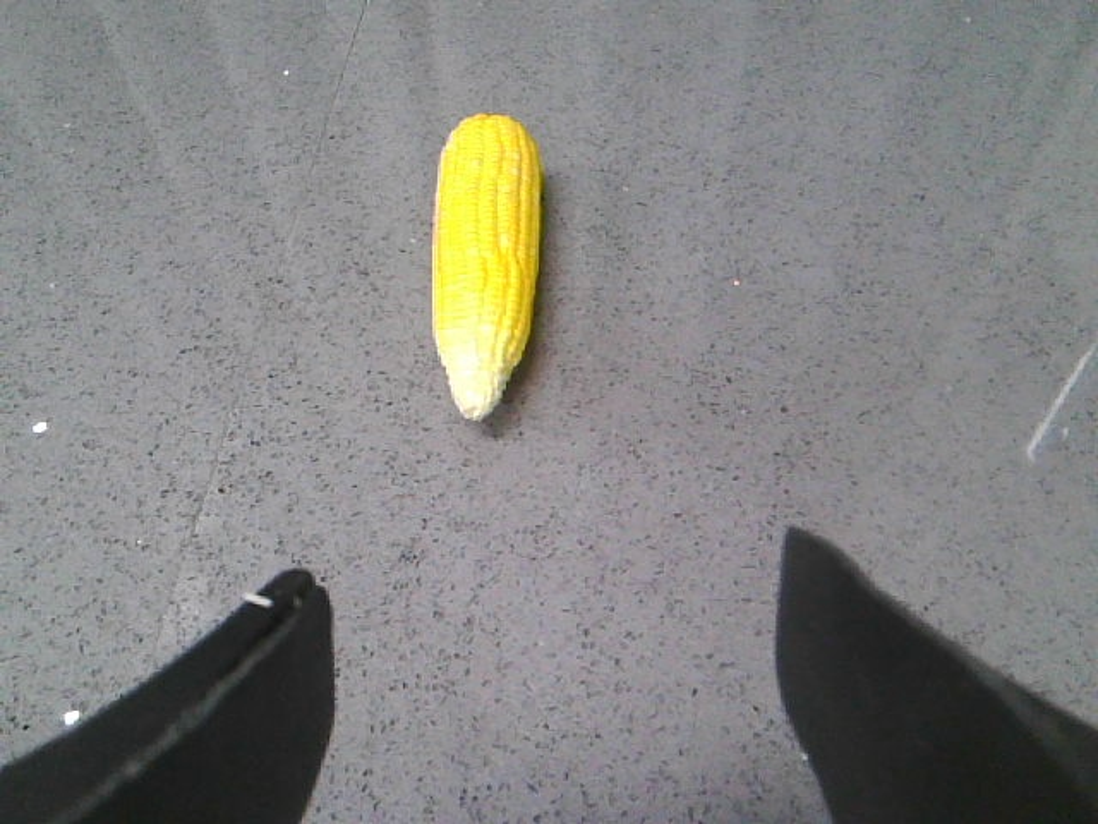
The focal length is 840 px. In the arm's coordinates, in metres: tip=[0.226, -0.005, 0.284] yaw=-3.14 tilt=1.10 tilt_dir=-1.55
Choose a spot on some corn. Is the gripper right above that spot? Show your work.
Corn: at (489, 167)
Going straight down, the gripper lands: below the picture
Offset right in the picture ≈ -0.034 m
Offset up in the picture ≈ 0.291 m
Picture right, in the arm's axes = (cos(yaw), sin(yaw)) = (cos(-3.14), sin(-3.14)) = (-1.000, -0.002)
Picture up, in the arm's axes = (-sin(yaw), cos(yaw)) = (0.002, -1.000)
Move = offset right × picture right + offset up × picture up = -0.034 × (-1.000, -0.002) + 0.291 × (0.002, -1.000) = (0.035, -0.291) m
Goal = tip + move = (0.226, -0.005) + (0.035, -0.291) = (0.261, -0.296) m
Distance to move = √(0.035² + (-0.291)²) = 0.293 m
Lined up (within 0.02 m)? 0.293 ≥ 0.02, so no
